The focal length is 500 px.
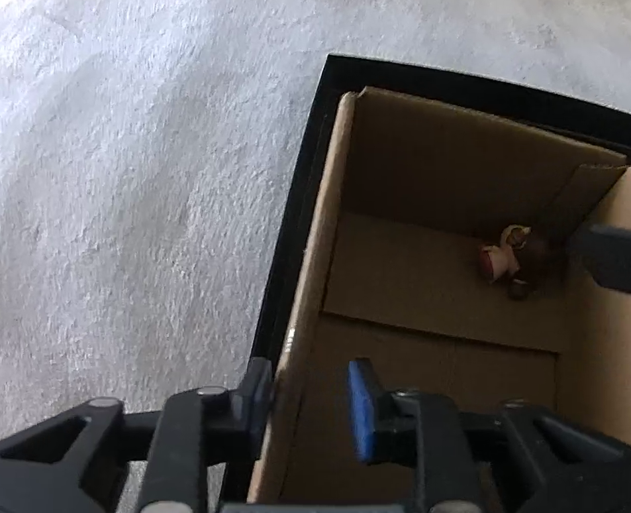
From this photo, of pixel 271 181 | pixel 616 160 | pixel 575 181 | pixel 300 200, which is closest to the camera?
pixel 616 160

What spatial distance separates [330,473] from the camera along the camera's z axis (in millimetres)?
212

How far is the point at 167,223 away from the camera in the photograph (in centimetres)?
28.7

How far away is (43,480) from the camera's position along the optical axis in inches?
2.43

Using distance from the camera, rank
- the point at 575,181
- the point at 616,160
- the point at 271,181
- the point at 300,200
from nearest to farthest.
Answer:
the point at 616,160 → the point at 575,181 → the point at 300,200 → the point at 271,181

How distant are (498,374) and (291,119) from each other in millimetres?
214

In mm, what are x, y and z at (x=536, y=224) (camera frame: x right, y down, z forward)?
(119, -17, 246)

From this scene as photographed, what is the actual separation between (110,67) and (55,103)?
0.185ft

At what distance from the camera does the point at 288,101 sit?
344 millimetres

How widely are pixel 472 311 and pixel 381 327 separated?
0.162 feet

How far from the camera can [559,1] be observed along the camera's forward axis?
447 millimetres

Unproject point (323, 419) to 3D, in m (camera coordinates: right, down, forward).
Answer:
(0.004, 0.077, 0.224)

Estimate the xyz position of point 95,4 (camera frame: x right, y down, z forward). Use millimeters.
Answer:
(-235, -269, 440)

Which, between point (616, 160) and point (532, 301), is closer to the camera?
point (616, 160)

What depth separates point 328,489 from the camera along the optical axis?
8.22 inches

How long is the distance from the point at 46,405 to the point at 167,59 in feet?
0.933

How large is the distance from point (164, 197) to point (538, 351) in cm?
23.7

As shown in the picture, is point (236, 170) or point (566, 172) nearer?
point (566, 172)

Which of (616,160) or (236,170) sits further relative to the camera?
(236,170)

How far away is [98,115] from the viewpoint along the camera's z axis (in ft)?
1.120

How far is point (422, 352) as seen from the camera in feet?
0.792

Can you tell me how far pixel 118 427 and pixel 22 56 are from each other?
1.508 feet

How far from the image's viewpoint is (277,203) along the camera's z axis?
0.968 ft
